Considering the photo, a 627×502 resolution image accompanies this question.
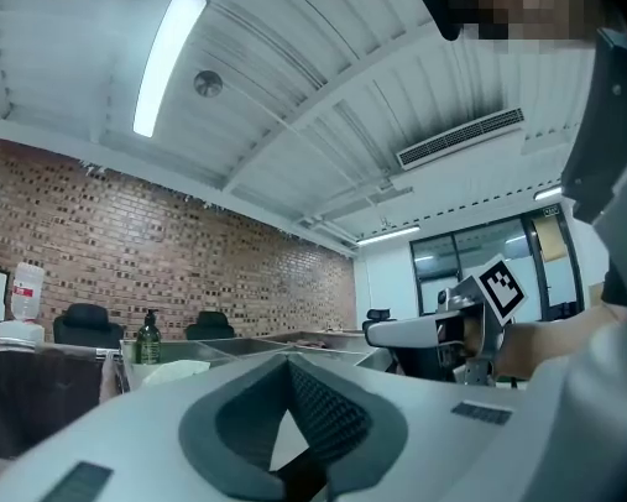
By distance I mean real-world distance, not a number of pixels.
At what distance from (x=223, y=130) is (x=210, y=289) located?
2.589 m

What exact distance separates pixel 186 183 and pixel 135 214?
1049 mm

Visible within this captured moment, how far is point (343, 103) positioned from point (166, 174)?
9.988 feet

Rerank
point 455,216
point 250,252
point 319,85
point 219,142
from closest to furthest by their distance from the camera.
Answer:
point 319,85 < point 219,142 < point 250,252 < point 455,216

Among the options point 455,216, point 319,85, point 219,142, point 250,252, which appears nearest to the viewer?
point 319,85

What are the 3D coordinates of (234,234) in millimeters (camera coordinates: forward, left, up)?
(3364, 1503, 328)

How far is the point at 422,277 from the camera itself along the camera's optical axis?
202.58 inches

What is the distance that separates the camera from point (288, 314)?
392.5 centimetres

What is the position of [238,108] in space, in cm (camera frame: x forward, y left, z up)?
(213.7, 101.1, 202.6)

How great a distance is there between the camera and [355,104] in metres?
2.274

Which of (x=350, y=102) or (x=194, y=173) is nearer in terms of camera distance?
(x=350, y=102)

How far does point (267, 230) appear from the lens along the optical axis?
13.231ft

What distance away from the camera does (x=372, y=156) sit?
3211mm

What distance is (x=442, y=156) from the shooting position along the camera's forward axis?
8.464ft

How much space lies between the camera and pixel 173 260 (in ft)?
7.889

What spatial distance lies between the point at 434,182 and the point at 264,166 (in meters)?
3.498

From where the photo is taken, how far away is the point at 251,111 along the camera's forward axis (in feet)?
7.320

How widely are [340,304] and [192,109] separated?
5678mm

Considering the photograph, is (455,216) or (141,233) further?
(455,216)

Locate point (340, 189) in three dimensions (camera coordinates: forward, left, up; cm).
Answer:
(404.1, -61.1, 135.0)

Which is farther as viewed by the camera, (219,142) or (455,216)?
(455,216)

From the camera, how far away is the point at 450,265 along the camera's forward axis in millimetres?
4798

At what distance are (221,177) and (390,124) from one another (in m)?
3.206
